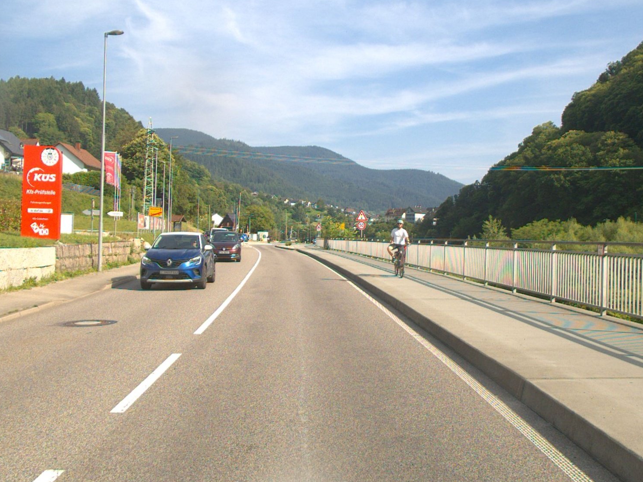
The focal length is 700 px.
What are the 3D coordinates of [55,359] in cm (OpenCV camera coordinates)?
(-326, 139, 860)

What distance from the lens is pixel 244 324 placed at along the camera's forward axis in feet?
39.2

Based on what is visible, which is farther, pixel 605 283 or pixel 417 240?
pixel 417 240

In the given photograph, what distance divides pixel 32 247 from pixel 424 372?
51.0 feet

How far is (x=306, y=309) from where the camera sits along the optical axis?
1441cm

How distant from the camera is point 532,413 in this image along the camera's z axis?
6037 mm

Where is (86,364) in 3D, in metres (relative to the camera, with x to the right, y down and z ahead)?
(-2.79, 1.40, 8.35)

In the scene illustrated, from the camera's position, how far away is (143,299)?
16.7 metres

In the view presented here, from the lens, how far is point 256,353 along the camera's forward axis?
356 inches

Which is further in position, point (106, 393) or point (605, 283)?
point (605, 283)

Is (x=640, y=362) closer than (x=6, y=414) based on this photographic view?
No

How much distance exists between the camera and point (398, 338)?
410 inches

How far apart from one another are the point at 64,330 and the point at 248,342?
11.0 feet

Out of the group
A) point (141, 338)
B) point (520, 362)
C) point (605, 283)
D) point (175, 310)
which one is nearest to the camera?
point (520, 362)

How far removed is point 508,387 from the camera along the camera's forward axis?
7.02m

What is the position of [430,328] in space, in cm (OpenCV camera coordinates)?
(177, 136, 1135)

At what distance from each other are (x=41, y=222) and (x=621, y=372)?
20.9 metres

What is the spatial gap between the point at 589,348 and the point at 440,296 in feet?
23.1

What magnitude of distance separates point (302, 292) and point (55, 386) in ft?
39.3

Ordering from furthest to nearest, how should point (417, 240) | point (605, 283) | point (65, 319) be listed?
point (417, 240), point (65, 319), point (605, 283)

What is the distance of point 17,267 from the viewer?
58.0 ft

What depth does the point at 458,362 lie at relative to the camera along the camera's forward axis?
8.49 meters

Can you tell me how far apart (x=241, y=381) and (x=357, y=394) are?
1.33 meters
